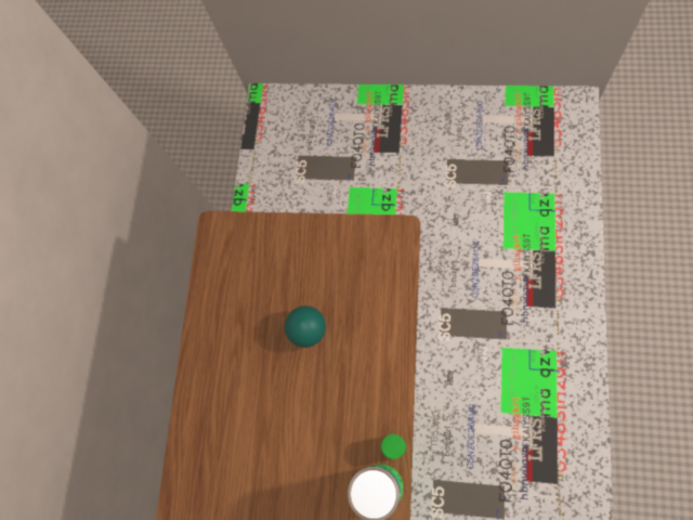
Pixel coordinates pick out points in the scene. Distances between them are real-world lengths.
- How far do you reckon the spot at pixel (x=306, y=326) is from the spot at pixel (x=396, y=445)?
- About 0.18 m.
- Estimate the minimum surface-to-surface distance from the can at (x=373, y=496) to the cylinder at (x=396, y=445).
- About 0.01 m.
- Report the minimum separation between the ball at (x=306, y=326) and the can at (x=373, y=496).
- About 0.16 m.
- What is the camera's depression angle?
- About 72°.
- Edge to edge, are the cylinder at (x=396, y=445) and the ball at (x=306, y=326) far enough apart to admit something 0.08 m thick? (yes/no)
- Yes.
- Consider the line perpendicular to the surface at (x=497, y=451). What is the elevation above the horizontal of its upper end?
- About 90°.
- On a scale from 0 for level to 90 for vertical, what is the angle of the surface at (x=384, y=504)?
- About 1°.
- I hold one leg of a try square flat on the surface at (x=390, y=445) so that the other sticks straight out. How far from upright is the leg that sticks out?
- About 0°.
